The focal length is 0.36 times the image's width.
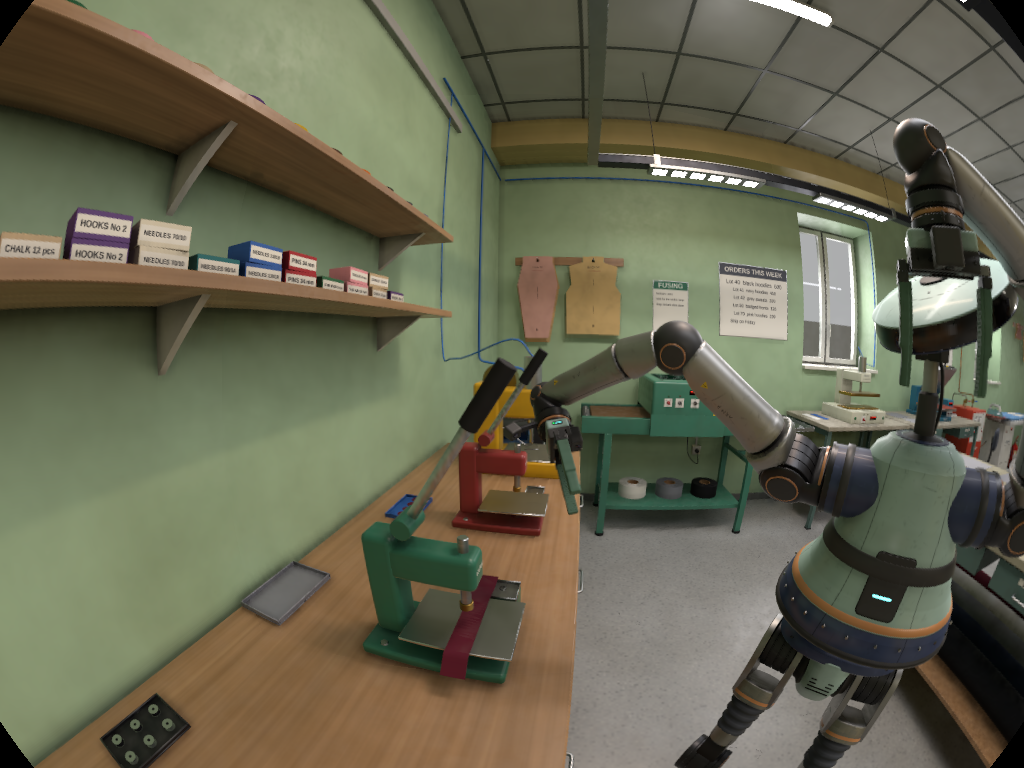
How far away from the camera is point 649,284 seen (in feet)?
9.24

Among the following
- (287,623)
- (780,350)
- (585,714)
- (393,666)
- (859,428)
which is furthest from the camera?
(780,350)

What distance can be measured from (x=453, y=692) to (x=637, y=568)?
195.6cm

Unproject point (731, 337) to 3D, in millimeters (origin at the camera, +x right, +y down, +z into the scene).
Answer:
(1861, -394, 2739)

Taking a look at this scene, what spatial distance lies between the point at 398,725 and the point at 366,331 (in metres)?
1.07

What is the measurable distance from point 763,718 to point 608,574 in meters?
1.31

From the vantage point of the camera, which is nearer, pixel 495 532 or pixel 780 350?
pixel 495 532

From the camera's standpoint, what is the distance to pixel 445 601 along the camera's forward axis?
1.954ft

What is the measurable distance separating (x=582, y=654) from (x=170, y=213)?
6.701ft

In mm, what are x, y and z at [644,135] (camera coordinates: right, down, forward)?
(1043, -1956, 2324)

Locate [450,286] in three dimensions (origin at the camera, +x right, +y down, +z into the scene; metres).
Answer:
(-0.327, -0.519, 1.904)

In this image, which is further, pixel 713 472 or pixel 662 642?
pixel 713 472

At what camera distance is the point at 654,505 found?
246.3 cm

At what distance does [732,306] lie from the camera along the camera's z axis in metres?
2.70

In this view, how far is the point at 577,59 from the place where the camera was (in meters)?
1.67

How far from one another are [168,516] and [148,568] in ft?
0.35

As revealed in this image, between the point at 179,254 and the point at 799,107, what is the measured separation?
11.000 feet

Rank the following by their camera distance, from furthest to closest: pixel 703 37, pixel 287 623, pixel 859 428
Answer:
pixel 859 428, pixel 703 37, pixel 287 623

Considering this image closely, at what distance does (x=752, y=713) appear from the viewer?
1.477 feet

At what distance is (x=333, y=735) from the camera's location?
0.31m

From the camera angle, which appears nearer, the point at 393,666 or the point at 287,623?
the point at 393,666

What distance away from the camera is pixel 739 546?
2.13 meters

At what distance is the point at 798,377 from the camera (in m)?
2.65
